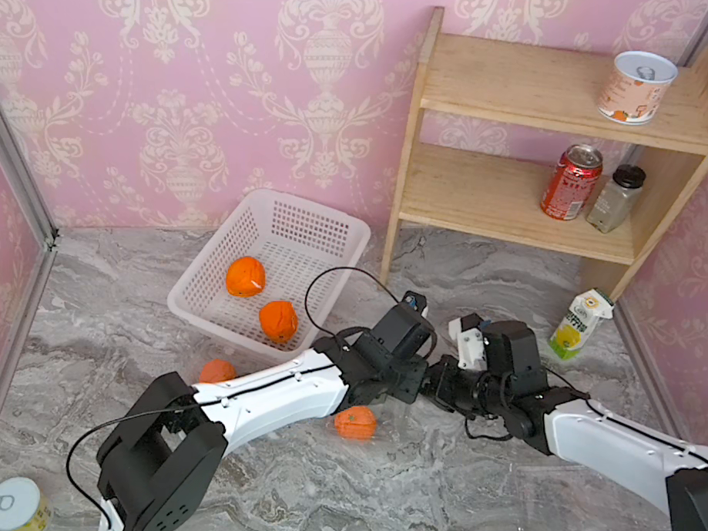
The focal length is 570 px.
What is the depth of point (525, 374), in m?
0.713
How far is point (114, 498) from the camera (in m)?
0.548
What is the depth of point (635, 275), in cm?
91.1
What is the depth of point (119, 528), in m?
0.536
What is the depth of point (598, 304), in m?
0.932
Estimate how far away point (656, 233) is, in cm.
84.6
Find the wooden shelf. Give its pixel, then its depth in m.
(488, 194), 0.994 m
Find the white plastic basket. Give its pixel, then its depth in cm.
(306, 248), 118.6 cm
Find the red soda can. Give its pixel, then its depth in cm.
(567, 193), 89.8 cm
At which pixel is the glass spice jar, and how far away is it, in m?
(612, 206), 0.890 m
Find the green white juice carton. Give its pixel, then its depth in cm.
(568, 341), 98.9 cm
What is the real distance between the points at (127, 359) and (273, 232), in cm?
38.9
